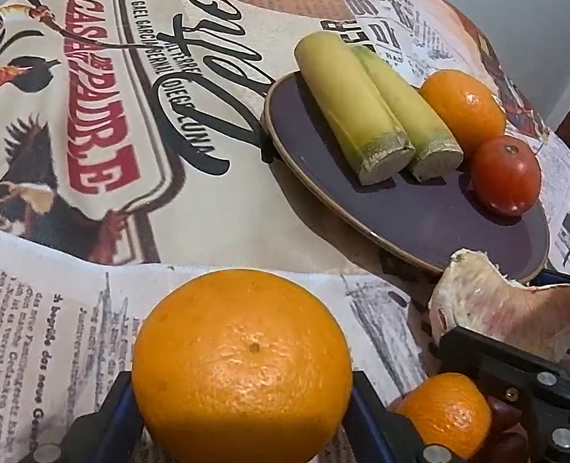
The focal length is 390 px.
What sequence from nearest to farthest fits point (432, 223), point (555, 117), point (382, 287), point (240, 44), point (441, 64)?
point (382, 287)
point (432, 223)
point (240, 44)
point (441, 64)
point (555, 117)

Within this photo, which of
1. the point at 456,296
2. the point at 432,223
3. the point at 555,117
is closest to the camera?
the point at 456,296

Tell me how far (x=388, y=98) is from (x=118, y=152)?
6.23 inches

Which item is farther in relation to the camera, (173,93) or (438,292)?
(173,93)

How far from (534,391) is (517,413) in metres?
0.044

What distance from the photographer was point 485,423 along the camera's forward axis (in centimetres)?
10.8

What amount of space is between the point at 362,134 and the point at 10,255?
16.9cm

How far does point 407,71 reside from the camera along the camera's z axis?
0.335m

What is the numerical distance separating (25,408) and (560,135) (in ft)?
8.134

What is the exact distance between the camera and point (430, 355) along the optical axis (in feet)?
0.496

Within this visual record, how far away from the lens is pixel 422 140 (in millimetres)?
204

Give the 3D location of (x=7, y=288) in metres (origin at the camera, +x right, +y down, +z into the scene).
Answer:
(-0.100, 0.018, 0.112)

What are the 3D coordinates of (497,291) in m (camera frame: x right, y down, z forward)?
(0.091, 0.023, 0.146)

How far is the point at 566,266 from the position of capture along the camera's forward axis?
23.5cm

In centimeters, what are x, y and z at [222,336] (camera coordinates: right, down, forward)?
(-1.5, 2.5, 8.9)

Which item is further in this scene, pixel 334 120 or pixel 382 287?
pixel 334 120

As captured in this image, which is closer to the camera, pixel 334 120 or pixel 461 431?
pixel 461 431

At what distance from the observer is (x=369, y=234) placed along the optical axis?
0.517ft

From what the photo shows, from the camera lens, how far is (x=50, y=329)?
112 millimetres

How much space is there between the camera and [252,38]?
31.7 cm

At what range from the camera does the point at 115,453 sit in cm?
7.3

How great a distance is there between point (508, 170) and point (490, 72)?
30.0cm

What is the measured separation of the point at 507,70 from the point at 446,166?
1.845 meters
